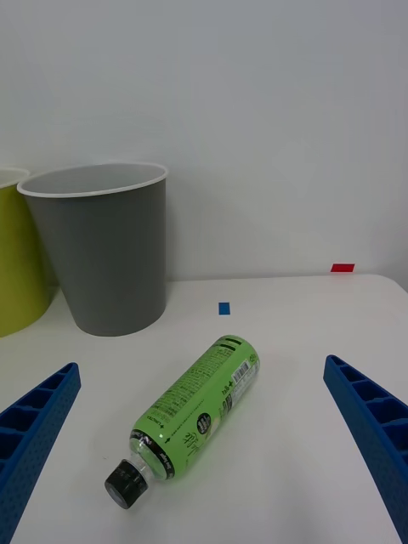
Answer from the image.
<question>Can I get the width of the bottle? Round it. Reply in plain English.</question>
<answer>I'd estimate 0.06m.</answer>
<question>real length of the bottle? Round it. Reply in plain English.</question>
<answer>Somewhere around 0.21m.</answer>
